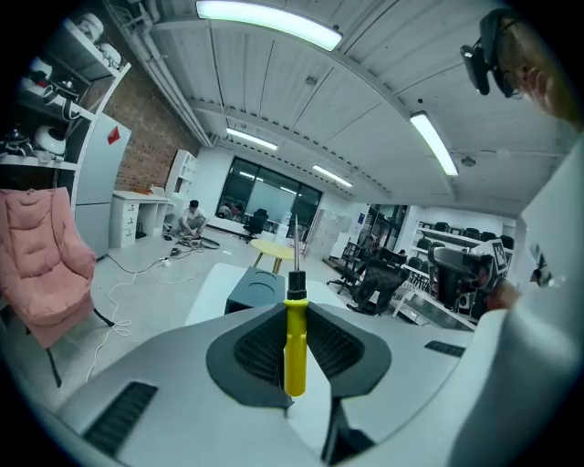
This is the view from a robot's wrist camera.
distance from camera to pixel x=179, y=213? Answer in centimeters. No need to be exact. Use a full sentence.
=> From the lens, pixel x=179, y=213 is about 280 centimeters away.
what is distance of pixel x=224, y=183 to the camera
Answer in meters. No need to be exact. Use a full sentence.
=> Pixel x=224, y=183 lies at roughly 4.37 meters from the camera.
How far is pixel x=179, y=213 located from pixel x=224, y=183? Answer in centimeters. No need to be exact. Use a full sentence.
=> Going straight from pixel x=179, y=213 to pixel x=224, y=183 covers 206 centimeters.
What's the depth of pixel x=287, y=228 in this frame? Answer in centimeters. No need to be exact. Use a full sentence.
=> Measured from the camera, pixel x=287, y=228 is 478 centimeters away.
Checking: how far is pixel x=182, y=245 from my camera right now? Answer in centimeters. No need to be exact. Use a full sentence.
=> Pixel x=182, y=245 is at a depth of 222 centimeters.
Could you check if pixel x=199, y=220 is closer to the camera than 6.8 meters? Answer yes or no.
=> Yes
